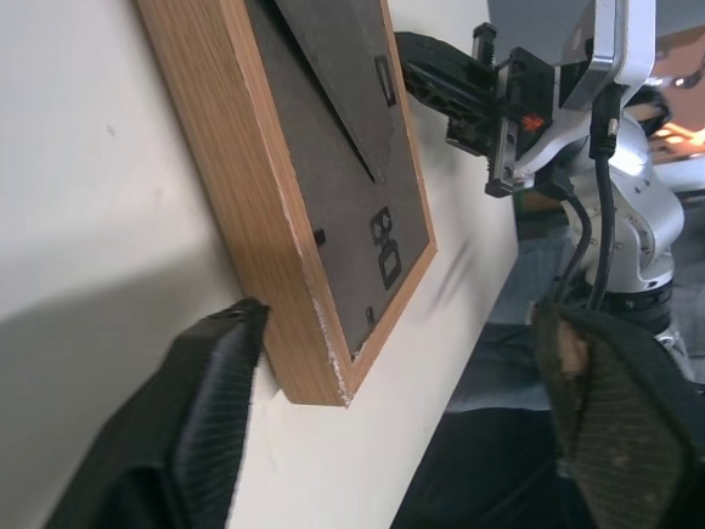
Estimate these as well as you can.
**Question:** Where along the depth axis is point x=649, y=343, counting from the camera? No need to be exact.
**Answer:** The camera is 8 cm from point x=649, y=343.

**Question:** Find the depth of point x=372, y=140. No need to be exact.
**Answer:** Roughly 17 cm.

**Question:** Could you estimate how far point x=152, y=223 is from the camera? No need to be exact.
**Answer:** Looks like 12 cm.

**Question:** Estimate the distance between the camera and point x=52, y=223. No need to be exact.
**Answer:** That's 10 cm.

**Question:** What distance is point x=293, y=50 from the camera at? No need to be exact.
**Answer:** The depth is 13 cm.

